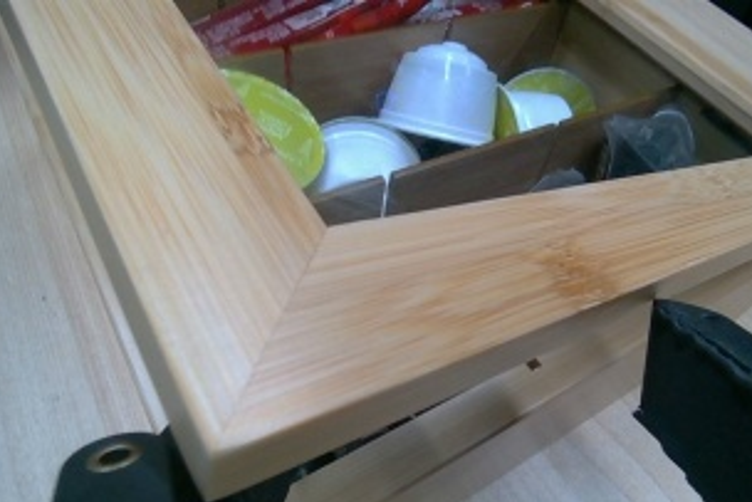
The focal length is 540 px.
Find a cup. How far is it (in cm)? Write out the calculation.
Position in the image: (439, 105)
Endpoints: (394, 78), (492, 102)
Size in the image = √((492 − 394)² + (102 − 78)²) = 101 px
Real size ≈ 3.8 cm
Distance = focal length × real size ÷ size in the image = 540 × 3.8 ÷ 101 = 20.3 cm
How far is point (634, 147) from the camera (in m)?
0.18
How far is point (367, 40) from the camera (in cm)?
20.0
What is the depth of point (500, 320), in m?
0.08
